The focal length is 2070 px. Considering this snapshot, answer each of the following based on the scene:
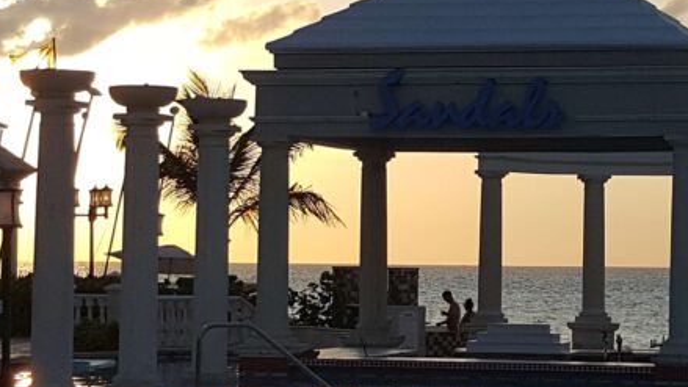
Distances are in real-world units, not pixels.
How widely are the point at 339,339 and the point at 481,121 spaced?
13773mm

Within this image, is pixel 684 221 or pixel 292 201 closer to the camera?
pixel 684 221

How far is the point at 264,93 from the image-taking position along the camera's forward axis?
3612 centimetres

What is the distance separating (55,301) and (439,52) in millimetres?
9776

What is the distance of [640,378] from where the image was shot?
34.4 metres

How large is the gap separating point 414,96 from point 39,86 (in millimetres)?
9467

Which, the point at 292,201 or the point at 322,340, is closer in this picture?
the point at 322,340

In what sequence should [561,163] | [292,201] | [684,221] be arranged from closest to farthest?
[684,221]
[561,163]
[292,201]

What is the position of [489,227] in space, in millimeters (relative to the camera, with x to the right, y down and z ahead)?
(3331, 789, 47257)

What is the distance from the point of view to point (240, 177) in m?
58.9

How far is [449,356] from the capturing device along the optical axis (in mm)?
39172

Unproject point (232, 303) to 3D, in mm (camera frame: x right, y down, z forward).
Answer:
(-2445, 2421, 45964)

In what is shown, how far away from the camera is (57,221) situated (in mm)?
27931

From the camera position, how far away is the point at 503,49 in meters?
34.8

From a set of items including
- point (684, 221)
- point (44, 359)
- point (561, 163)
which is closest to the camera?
point (44, 359)

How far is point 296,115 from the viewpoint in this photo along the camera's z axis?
36.0m

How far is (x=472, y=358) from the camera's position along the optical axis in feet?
124

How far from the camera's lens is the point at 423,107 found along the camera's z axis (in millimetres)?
35107

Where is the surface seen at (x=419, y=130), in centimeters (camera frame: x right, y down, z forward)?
(127, -106, 3496)

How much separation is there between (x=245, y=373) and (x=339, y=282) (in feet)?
56.0

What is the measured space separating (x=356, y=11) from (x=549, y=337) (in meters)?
6.94

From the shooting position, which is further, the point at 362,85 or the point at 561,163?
the point at 561,163

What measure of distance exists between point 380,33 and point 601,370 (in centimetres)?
696
